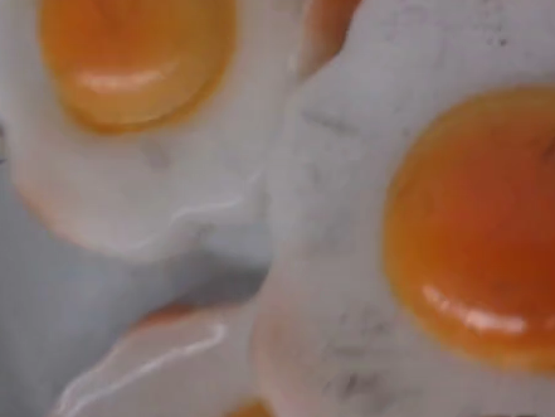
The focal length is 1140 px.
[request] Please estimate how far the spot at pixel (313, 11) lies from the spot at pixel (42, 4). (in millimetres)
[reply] approximately 50 millimetres
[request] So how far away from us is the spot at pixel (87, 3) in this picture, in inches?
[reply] approximately 7.4 inches
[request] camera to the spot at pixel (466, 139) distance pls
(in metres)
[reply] approximately 0.154 metres
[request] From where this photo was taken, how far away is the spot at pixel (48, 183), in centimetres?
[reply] approximately 19.3 centimetres
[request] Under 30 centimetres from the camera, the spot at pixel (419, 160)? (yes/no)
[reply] yes
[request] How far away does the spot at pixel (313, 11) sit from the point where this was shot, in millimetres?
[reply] approximately 173 millimetres
